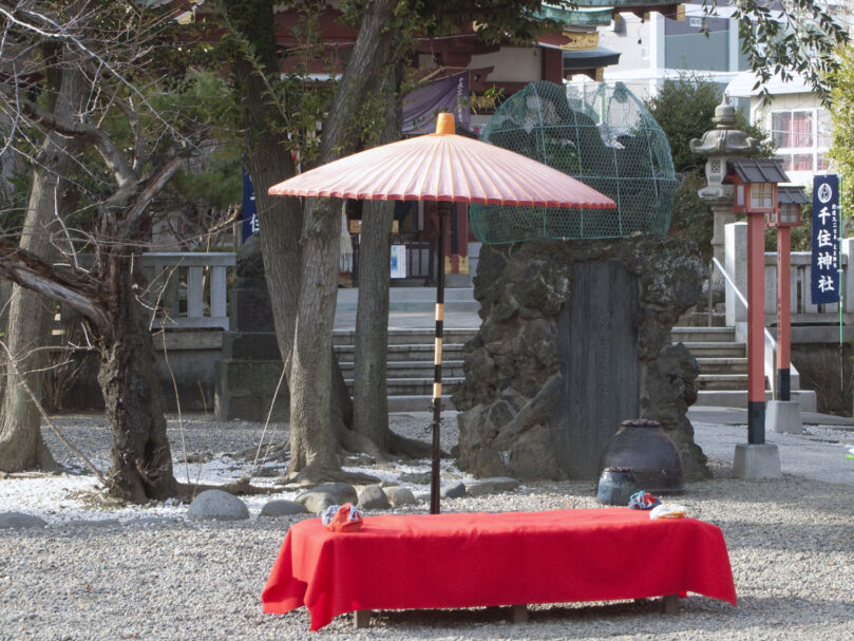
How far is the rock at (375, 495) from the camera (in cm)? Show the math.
Endpoints: (356, 504), (390, 504)
True span ≈ 21.1 cm
Span in pixels = 390 - 356 = 34 px
Focal length ≈ 2620 px
Distance = focal length * true span / span in pixels = 2620 * 21.1 / 34 = 1625.9 cm
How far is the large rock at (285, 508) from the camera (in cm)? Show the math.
Endpoints: (260, 511), (304, 508)
True span ≈ 27.5 cm
Span in pixels = sqrt((304 - 260)^2 + (511 - 508)^2) = 44 px
Distance = focal length * true span / span in pixels = 2620 * 27.5 / 44 = 1637.5 cm
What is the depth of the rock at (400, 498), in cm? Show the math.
Endpoints: (386, 496), (415, 496)
True span ≈ 19.4 cm
Span in pixels = 415 - 386 = 29 px
Distance = focal length * true span / span in pixels = 2620 * 19.4 / 29 = 1752.7 cm
